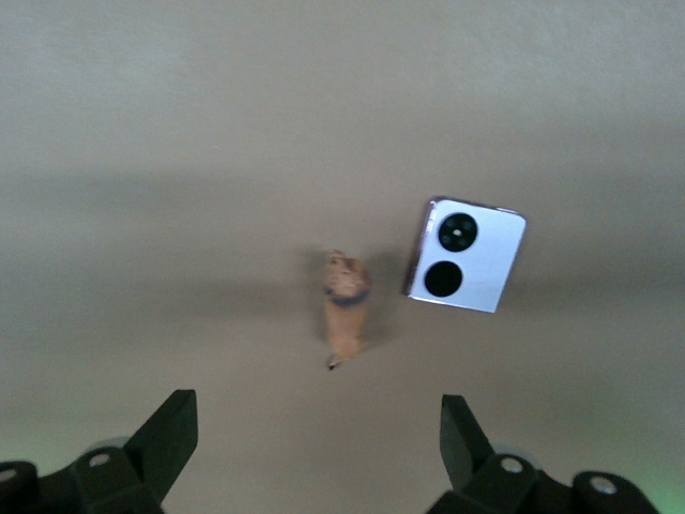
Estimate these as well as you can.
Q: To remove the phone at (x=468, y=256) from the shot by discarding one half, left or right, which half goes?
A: right
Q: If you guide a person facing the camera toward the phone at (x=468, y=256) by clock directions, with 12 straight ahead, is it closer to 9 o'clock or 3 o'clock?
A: 9 o'clock
